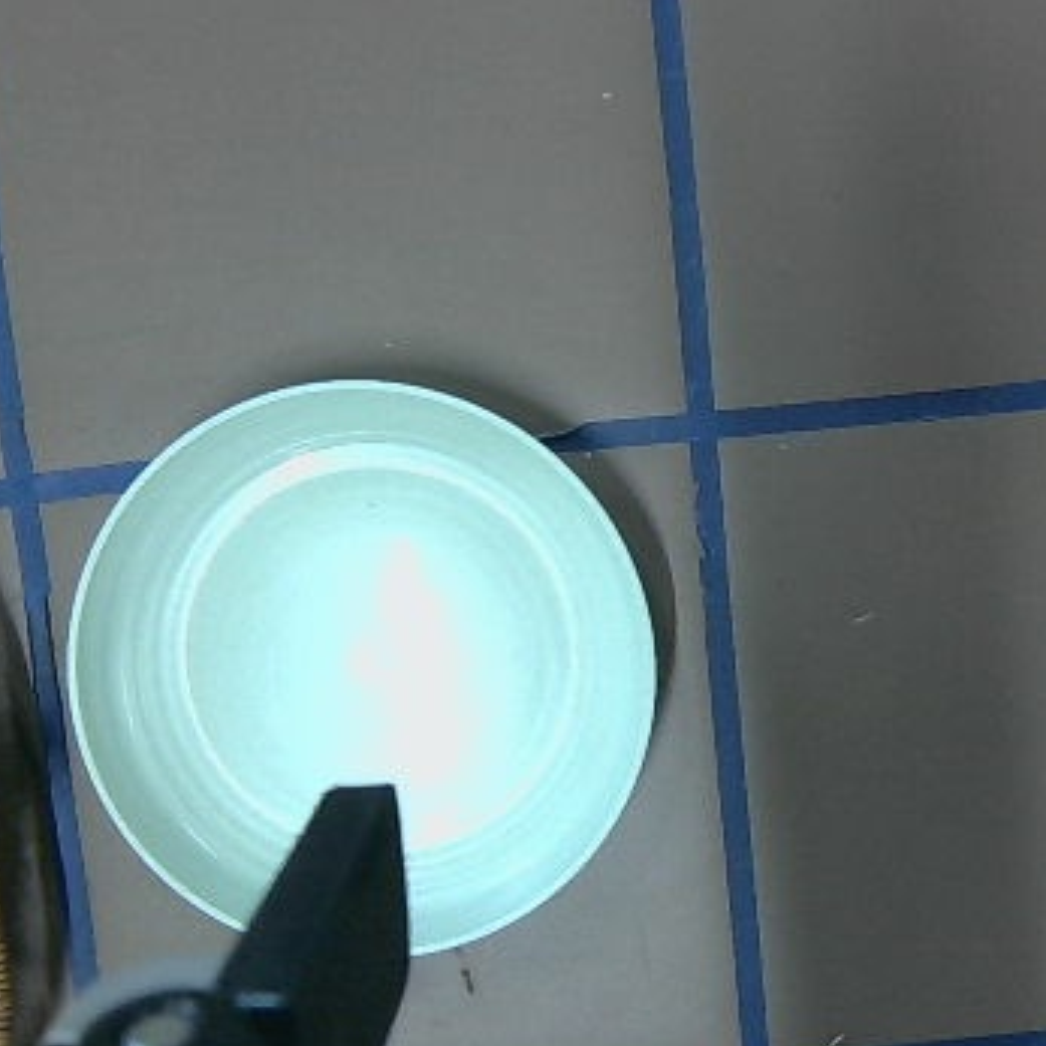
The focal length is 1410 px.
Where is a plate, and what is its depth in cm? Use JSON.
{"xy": [354, 583], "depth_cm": 49.0}
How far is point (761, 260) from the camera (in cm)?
48.6
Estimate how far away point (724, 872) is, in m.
0.508
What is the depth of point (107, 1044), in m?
0.096
